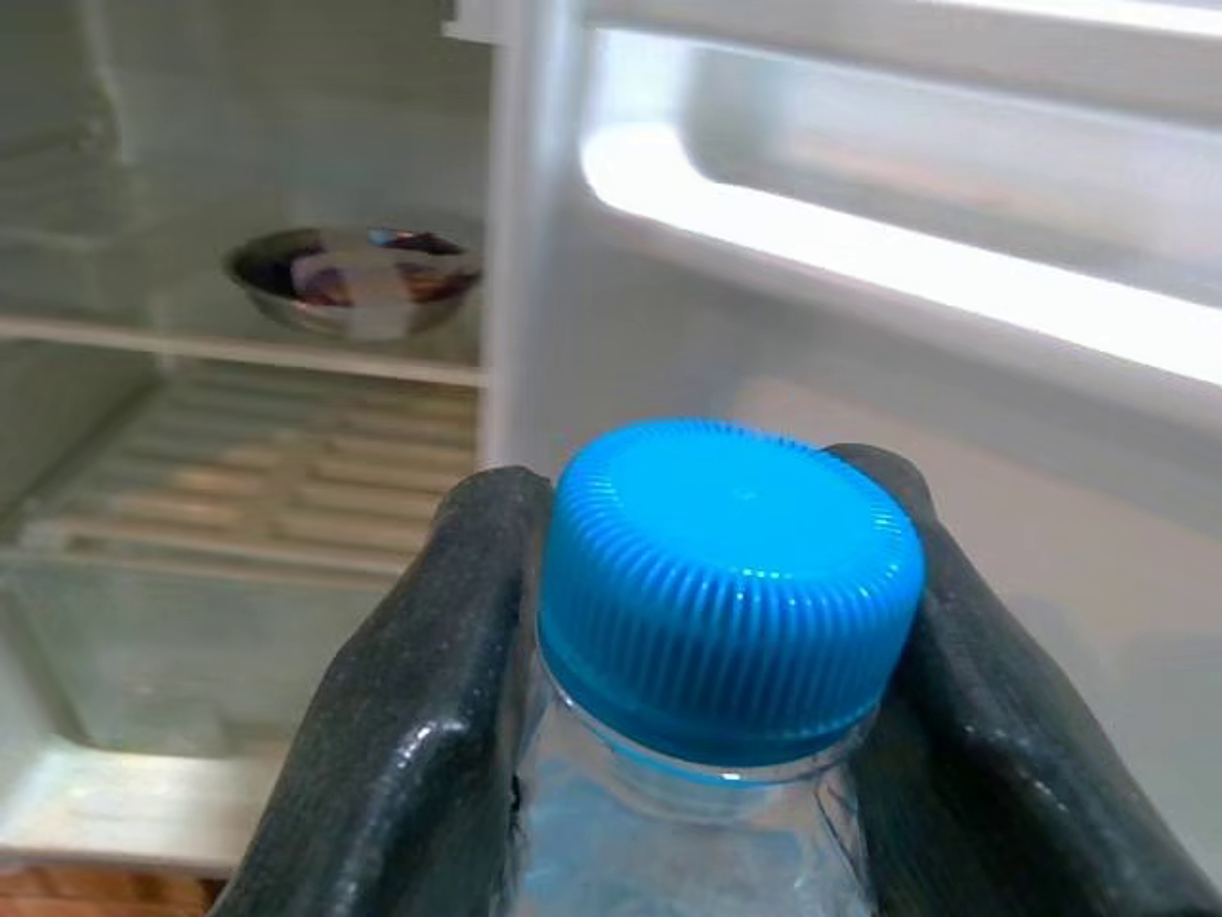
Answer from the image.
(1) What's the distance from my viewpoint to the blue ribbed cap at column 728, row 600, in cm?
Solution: around 5.8 centimeters
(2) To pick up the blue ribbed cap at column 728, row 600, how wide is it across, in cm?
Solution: around 3.1 centimeters
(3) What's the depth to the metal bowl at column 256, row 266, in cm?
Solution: around 50.9 centimeters
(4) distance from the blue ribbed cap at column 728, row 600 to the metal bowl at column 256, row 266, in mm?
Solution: around 527 millimeters
